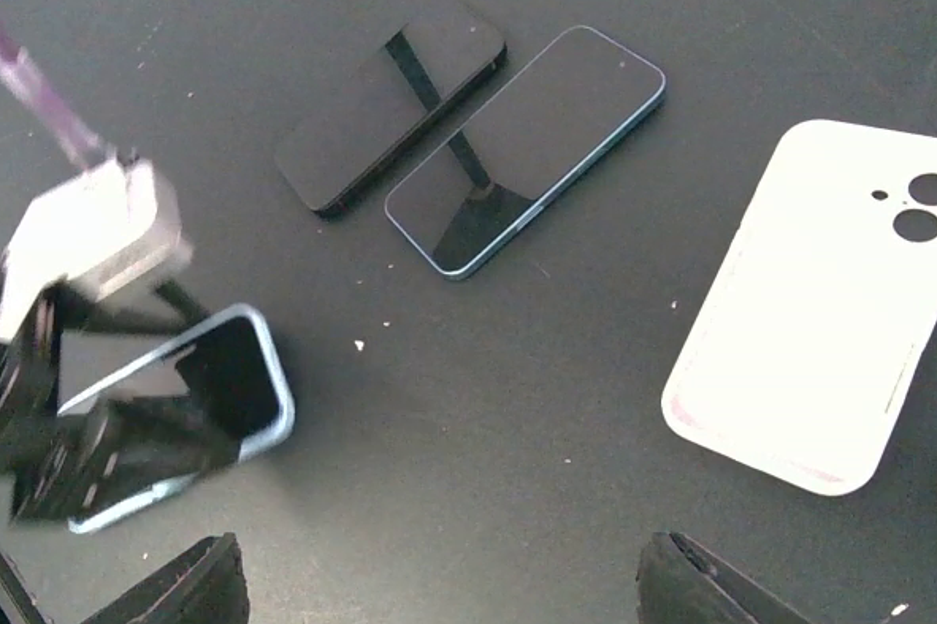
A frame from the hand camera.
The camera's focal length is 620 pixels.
- Swinging the camera right or left would put the cream silicone case at (788, 382) closer to the centre of view. Which is it?
- right
- Does the cream silicone case at (788, 382) lie within pixel columns 0 to width / 2?
- no
